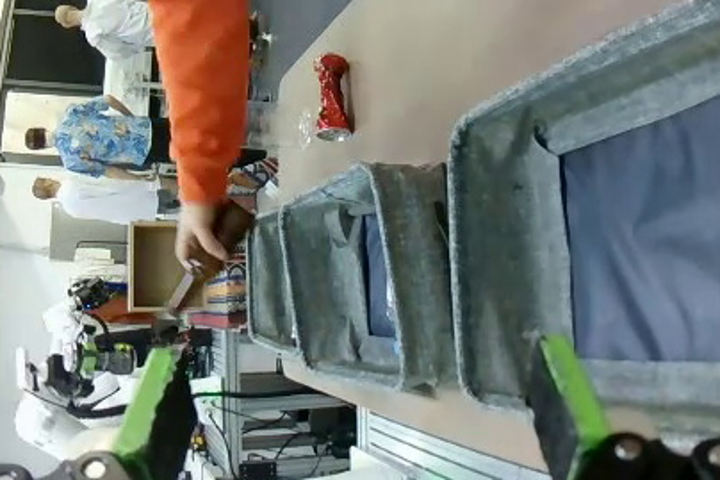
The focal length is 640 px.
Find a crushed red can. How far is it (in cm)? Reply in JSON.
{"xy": [334, 125], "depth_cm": 91.8}
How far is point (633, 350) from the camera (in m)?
0.399
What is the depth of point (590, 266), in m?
0.450
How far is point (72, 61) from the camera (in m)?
6.140
